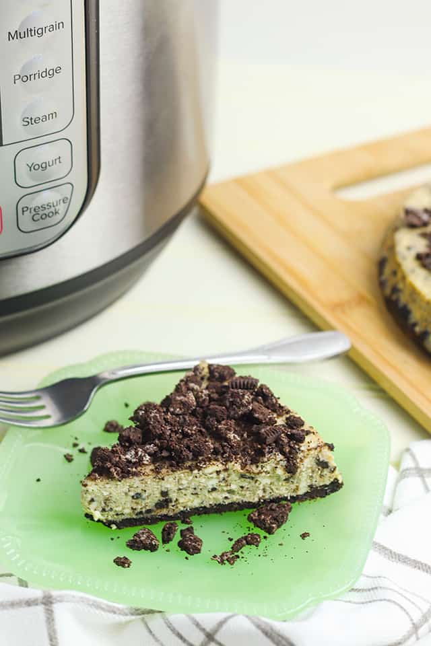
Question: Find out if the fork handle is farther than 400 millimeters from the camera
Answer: yes

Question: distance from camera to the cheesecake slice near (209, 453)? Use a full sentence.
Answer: Measured from the camera, the cheesecake slice near (209, 453) is 542 millimeters away.

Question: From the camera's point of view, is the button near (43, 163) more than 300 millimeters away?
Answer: yes

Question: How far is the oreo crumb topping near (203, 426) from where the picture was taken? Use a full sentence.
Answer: From the viewpoint of this photo, the oreo crumb topping near (203, 426) is 551 millimeters away.

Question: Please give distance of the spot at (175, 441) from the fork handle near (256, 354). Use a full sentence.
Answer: Measured point to point, the spot at (175, 441) and the fork handle near (256, 354) are 73 millimeters apart.

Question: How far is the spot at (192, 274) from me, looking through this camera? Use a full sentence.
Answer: From the viewpoint of this photo, the spot at (192, 274) is 676 millimeters away.

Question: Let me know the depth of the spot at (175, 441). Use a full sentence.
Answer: The range from the camera to the spot at (175, 441) is 540 millimeters.

